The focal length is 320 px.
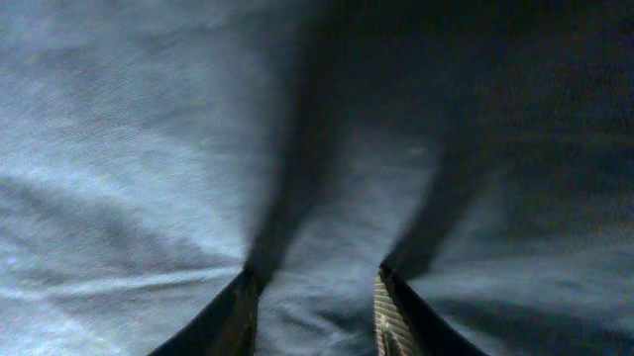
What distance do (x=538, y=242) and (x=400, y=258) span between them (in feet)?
0.122

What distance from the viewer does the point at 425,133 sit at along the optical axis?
0.075m

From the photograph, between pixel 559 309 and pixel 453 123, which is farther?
pixel 559 309

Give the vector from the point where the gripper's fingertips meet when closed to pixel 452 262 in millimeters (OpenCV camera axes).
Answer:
(42, -9, 2)

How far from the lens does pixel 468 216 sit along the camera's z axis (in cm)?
8.7

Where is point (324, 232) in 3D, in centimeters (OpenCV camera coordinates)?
(0.3, 1.6, 9.1)

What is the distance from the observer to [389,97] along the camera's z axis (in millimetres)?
72

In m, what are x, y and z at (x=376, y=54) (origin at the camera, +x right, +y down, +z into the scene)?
(0.013, -0.025, 0.067)

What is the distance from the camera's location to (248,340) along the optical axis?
0.083 metres

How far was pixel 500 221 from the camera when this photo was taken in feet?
0.281

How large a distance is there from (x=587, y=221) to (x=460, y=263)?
0.110 feet

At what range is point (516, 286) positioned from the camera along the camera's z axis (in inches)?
3.84

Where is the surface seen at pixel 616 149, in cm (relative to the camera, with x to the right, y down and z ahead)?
(6.7, -0.6, 7.1)

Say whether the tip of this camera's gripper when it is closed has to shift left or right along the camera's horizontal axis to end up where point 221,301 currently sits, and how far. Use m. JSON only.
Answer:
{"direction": "left", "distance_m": 0.020}

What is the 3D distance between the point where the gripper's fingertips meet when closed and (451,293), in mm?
46

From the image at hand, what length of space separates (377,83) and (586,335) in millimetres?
111

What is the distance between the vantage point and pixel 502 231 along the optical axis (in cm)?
8.7

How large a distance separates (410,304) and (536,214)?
1.69 inches

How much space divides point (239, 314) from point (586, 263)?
0.095 meters

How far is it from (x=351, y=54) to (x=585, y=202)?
0.069 m

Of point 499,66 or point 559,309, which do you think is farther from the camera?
point 559,309

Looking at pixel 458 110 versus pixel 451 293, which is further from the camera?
pixel 451 293

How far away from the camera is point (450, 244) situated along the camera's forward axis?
0.304 feet

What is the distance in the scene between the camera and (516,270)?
94 millimetres
